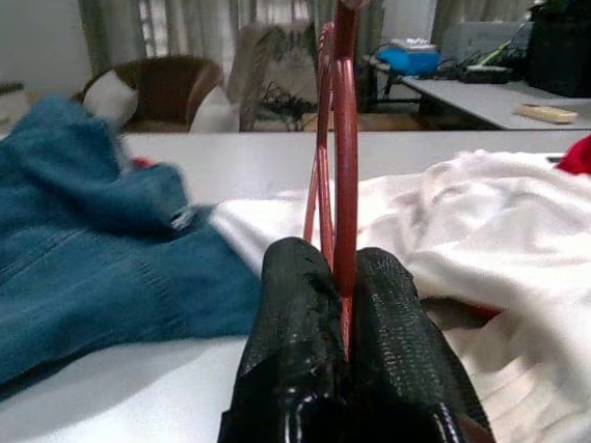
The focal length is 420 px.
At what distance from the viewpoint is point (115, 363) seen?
0.828 feet

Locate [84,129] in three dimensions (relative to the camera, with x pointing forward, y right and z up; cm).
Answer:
(36.3, -17.9, 7.8)

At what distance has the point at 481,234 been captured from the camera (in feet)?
0.793

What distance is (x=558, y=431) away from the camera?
0.521ft

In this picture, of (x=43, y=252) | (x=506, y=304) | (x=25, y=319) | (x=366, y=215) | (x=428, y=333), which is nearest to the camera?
(x=428, y=333)

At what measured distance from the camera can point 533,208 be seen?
0.761 ft

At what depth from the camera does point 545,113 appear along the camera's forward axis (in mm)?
832

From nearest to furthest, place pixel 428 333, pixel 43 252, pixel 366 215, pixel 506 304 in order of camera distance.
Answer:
1. pixel 428 333
2. pixel 506 304
3. pixel 43 252
4. pixel 366 215

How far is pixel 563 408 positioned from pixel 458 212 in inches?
5.35

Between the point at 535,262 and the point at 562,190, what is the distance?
79 mm

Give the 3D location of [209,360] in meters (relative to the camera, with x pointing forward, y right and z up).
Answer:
(0.255, -0.052, -0.084)

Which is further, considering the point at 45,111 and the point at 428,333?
the point at 45,111

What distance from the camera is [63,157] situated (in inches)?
13.52

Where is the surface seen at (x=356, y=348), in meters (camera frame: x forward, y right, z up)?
(0.067, 0.010, -0.020)

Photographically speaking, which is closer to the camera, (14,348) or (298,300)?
(298,300)

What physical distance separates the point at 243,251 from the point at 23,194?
0.570ft

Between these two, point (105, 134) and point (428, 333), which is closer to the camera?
point (428, 333)

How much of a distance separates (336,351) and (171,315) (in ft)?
0.711

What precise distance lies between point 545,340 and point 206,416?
0.165 meters

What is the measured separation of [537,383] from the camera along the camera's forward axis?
172 millimetres

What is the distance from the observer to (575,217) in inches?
8.71

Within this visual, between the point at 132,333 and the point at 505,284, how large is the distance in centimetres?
20.1

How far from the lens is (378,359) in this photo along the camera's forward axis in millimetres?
61
